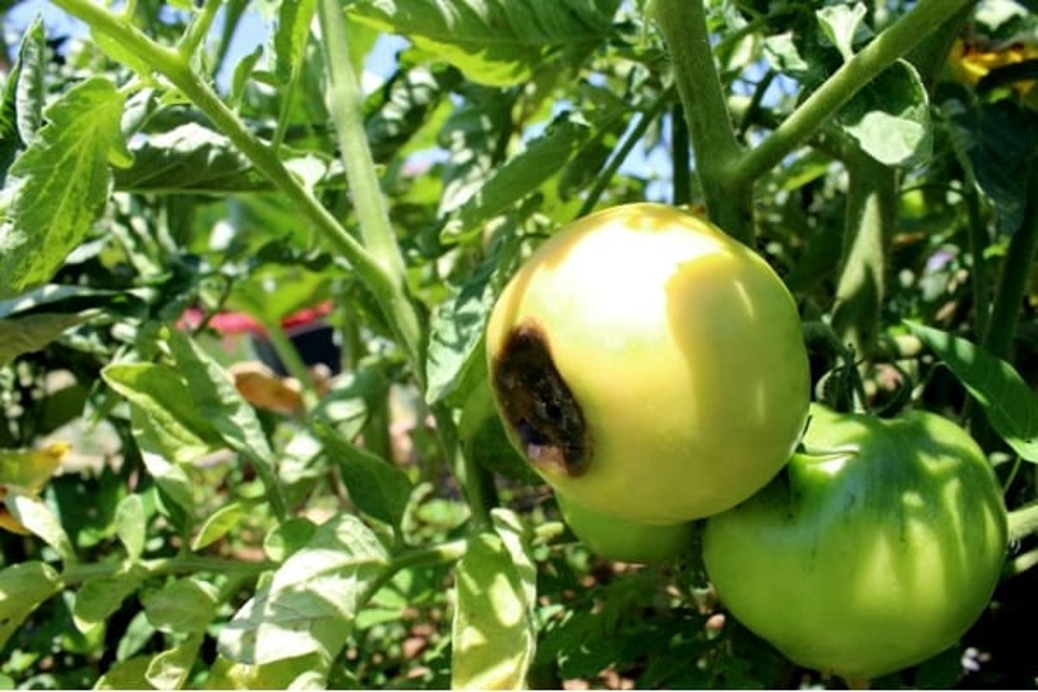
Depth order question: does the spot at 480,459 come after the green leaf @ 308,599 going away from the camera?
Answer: Yes
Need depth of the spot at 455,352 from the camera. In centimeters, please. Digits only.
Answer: 44
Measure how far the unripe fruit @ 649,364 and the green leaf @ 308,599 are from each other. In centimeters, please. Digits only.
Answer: 11
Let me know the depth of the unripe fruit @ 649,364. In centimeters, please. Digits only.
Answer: 38
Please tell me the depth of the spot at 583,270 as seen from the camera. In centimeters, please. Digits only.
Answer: 39
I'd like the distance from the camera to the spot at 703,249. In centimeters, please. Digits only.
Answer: 39
